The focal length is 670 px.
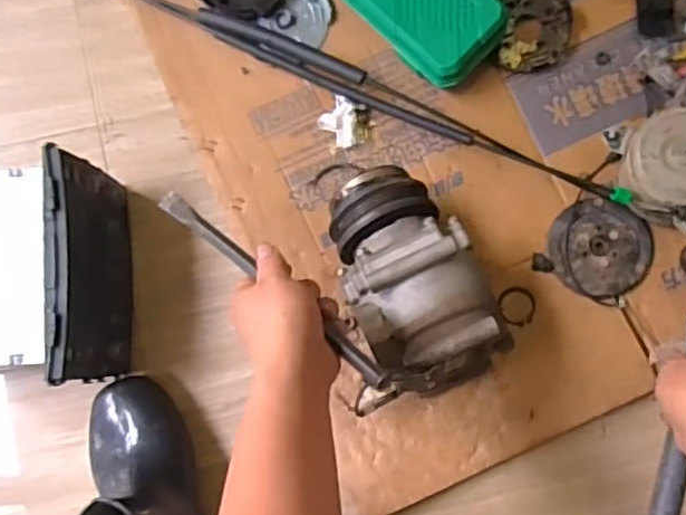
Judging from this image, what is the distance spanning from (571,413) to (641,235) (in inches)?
7.90

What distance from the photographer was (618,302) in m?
0.678

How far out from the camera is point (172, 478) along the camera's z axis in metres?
0.634

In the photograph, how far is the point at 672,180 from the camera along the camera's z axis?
639 mm

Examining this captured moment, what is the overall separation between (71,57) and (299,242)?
13.25 inches

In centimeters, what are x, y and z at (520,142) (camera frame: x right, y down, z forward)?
(19.2, -12.1, 72.7)

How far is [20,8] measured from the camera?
0.816 meters

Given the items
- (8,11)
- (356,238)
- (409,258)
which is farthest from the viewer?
(8,11)

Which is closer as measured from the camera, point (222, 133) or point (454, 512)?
point (454, 512)

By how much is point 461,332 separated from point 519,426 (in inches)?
7.07

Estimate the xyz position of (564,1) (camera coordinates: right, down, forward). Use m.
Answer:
(0.236, -0.266, 0.728)

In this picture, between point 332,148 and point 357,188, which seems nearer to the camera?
point 357,188

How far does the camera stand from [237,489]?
37.2 cm

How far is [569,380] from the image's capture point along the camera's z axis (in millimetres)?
659

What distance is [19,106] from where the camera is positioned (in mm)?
788

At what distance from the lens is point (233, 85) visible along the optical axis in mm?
753

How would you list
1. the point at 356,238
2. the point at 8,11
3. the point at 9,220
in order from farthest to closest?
the point at 8,11, the point at 9,220, the point at 356,238

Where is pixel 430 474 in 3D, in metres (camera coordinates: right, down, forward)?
(0.088, 0.218, 0.653)

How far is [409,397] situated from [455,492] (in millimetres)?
108

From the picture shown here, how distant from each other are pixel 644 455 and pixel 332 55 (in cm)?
52.9

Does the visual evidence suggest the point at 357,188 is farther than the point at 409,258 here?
Yes

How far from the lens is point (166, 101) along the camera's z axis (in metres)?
0.760

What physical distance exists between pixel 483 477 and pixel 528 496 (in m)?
0.048
